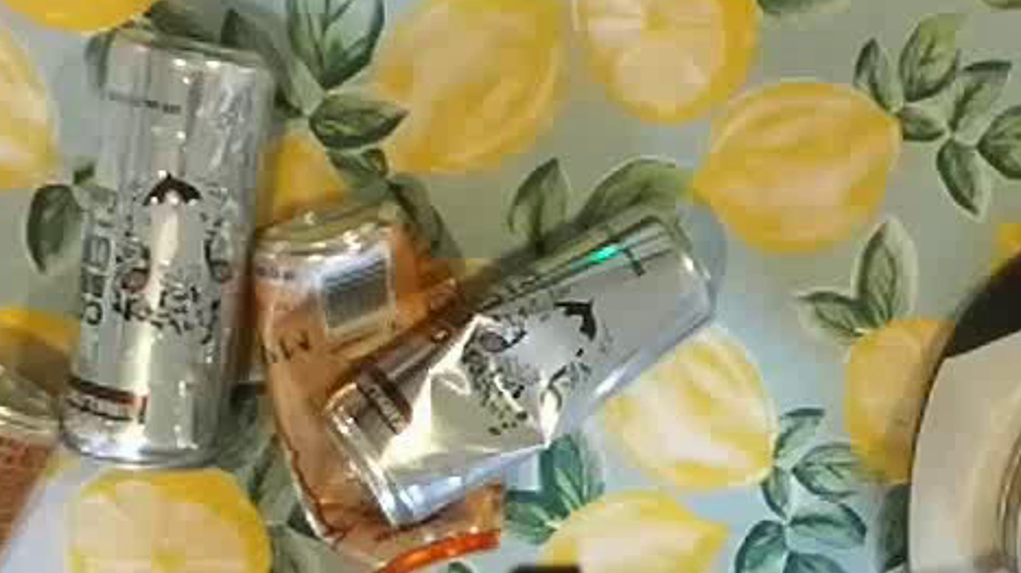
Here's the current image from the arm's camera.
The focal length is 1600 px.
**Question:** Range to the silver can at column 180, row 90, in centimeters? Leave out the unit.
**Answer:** 56.5

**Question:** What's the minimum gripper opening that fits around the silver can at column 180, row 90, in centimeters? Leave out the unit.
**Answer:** 5.7

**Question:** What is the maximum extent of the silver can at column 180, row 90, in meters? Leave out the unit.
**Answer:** 0.153

